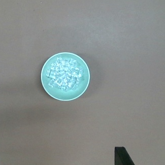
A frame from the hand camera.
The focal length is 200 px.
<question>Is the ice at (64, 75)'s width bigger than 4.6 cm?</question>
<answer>yes</answer>
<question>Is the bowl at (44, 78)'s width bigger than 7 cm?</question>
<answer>yes</answer>
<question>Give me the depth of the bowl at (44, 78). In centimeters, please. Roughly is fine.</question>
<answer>56 cm</answer>
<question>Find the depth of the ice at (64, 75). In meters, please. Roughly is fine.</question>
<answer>0.57 m</answer>
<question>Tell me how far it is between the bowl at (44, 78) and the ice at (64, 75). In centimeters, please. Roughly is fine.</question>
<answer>6 cm</answer>
